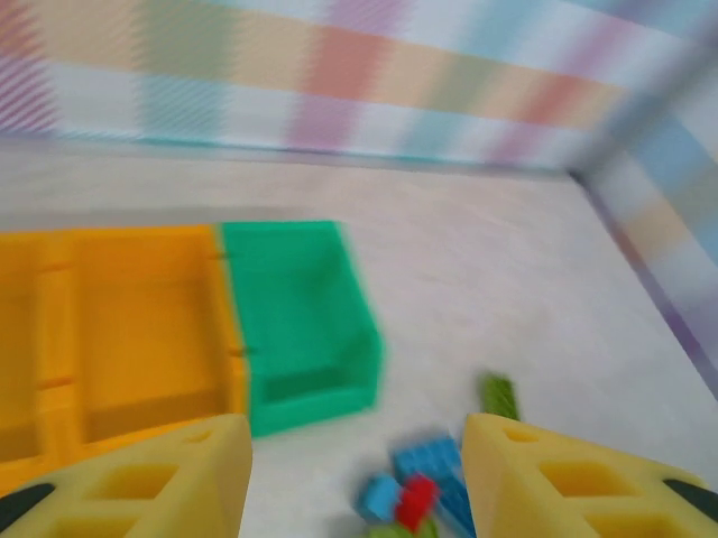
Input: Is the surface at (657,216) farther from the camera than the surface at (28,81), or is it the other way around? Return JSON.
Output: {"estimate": "surface at (657,216)"}
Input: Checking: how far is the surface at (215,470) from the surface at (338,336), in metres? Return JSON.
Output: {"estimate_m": 0.374}
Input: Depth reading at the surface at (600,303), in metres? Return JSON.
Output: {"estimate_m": 0.655}
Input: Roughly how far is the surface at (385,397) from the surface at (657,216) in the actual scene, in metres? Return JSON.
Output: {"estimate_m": 0.630}
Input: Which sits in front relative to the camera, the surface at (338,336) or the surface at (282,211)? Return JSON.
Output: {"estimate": "surface at (338,336)"}
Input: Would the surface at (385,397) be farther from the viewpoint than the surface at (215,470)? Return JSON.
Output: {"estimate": true}
